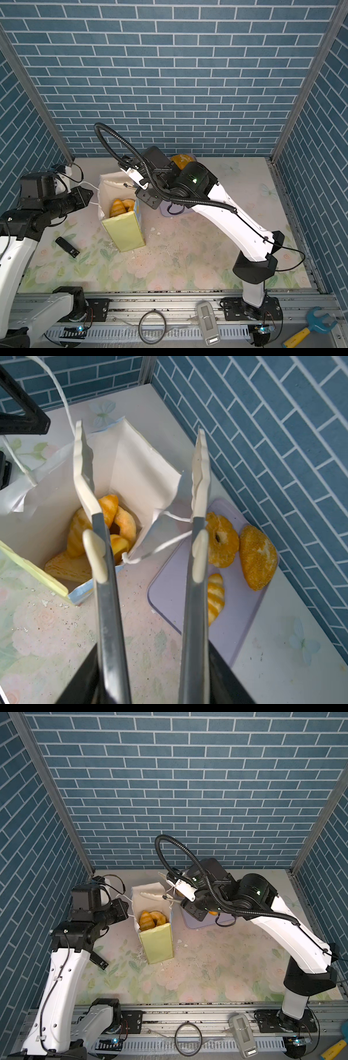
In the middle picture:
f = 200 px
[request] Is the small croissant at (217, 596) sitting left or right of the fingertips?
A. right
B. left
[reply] A
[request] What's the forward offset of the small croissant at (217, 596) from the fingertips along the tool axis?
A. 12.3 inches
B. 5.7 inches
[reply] A
